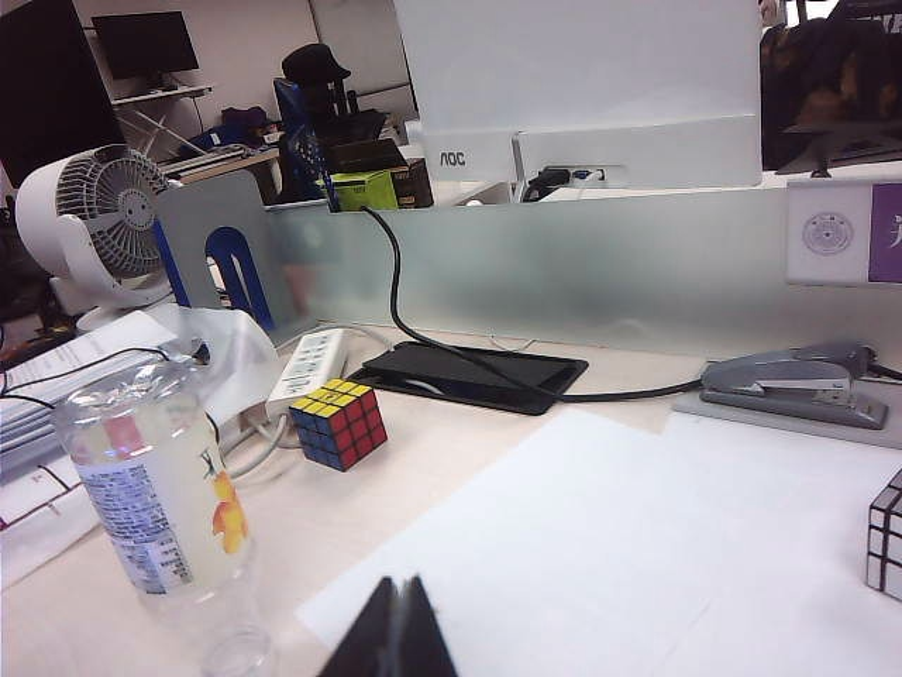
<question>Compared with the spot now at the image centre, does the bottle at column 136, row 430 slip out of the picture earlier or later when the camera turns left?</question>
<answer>later</answer>
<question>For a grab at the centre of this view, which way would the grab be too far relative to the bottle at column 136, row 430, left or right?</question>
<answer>right</answer>
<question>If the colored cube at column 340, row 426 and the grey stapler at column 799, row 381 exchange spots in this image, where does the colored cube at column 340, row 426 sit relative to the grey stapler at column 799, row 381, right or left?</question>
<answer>right</answer>
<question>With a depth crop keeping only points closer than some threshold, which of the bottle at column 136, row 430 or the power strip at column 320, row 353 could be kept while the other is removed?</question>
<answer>the bottle</answer>
